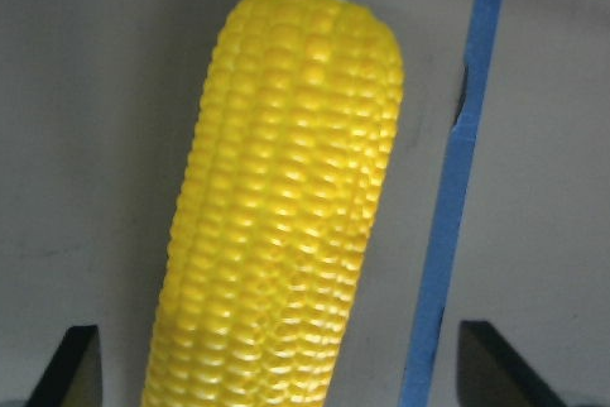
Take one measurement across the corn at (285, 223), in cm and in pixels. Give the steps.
Actual size ≈ 4.9 cm
Edge pixels: (178, 198), (366, 242)
Apparent size = √((366 − 178)² + (242 − 198)²) = 193 px
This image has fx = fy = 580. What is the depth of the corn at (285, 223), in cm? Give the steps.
Depth = focal length × actual size / apparent size = 580 × 4.9 / 193 = 14.7 cm
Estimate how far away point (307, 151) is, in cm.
13.4
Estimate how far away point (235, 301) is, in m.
0.135
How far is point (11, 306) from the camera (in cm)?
16.7
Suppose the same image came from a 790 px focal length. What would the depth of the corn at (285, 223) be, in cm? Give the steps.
Depth = focal length × actual size / apparent size = 790 × 4.9 / 193 = 20.1 cm
